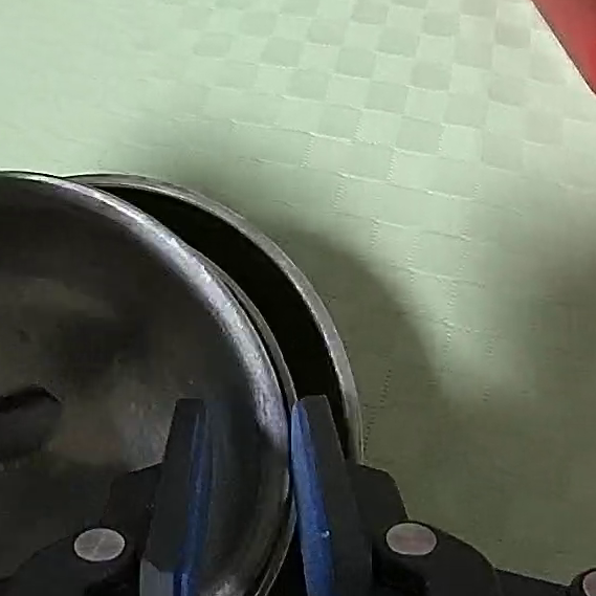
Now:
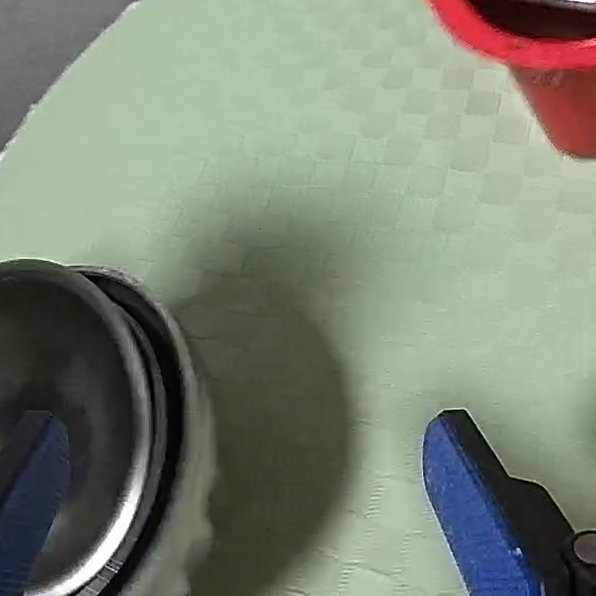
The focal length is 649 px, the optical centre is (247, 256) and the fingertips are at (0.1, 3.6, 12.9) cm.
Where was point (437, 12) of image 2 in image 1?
out of view
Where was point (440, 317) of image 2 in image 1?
[502, 257]
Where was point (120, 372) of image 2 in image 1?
[216, 322]
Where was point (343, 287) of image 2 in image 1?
[384, 216]
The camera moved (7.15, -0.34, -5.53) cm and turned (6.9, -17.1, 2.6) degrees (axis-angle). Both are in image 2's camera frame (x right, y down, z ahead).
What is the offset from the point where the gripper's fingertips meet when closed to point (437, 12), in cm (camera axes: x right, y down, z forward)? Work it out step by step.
Same point in image 1: out of view, so can't triangulate
Depth by eye ≈ 19.9 cm
Right of the camera ≈ 6.3 cm
Down from the camera ≈ -8.1 cm
From the fingertips = (right, down, depth) - fingertips = (6.3, -8.1, 19.9) - (0.1, 3.6, 12.9) = (6.2, -11.7, 7.0) cm
Is that point where the fingertips would close? no
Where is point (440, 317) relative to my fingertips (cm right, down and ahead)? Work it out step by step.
Same point in image 1: (502, 257)
Lens distortion: noticeable, but triangulation still works here
Corrected for the turn = (502, 257) rotated by (-6.9, 17.1, -2.6) degrees = (769, 325)
Disparity in x = 769 - 440 = 329 px
Pixels from centre = 769 - 247 = 522 px
Depth = (focal length * move right - pixels from centre * move ahead) / disparity = (649 * 7.15 - 522 * (-5.53)) / 329 = (4640.35 - (-2886.66)) / 329 = 7527.01 / 329 = 22.9 cm
Right of the camera ≈ 7.1 cm
Down from the camera ≈ 2.3 cm
From the fingertips = (right, down, depth) - fingertips = (7.1, 2.3, 22.9) - (0.1, 3.6, 12.9) = (7.0, -1.3, 10.0) cm
Is that point where the fingertips would close? no
